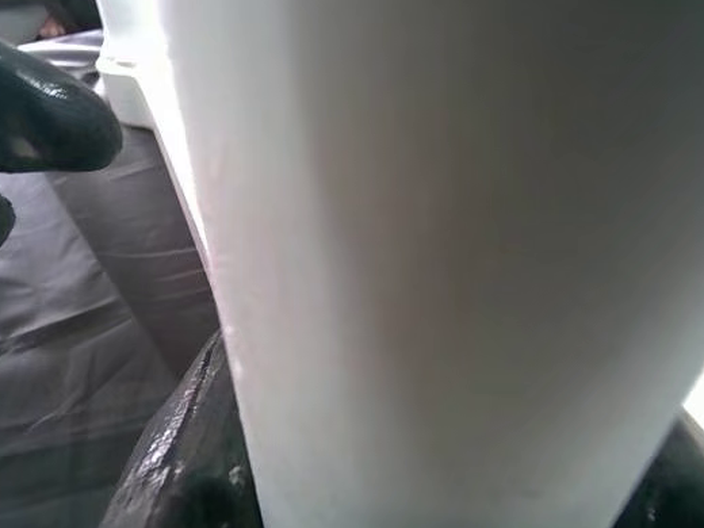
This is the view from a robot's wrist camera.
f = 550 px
Input: How far off is the surface at (107, 11) from whoever took this picture? Reply in plain English.
Output: The surface at (107, 11) lies at roughly 294mm from the camera.
Input: i need the depth for the surface at (203, 421)
Reply in plain English.
Output: The estimated depth of the surface at (203, 421) from the camera is 64mm.
Input: How far does the surface at (211, 521) lie from the point of view of this shot? Reply in plain English.
Output: The range from the camera to the surface at (211, 521) is 59mm.
Input: Range to the surface at (130, 257)? Reply in plain English.
Output: In this image, the depth of the surface at (130, 257) is roughly 222mm.
Input: What's the camera's distance to the surface at (247, 22)? Reply in plain English.
Output: The distance between the lens and the surface at (247, 22) is 43mm.
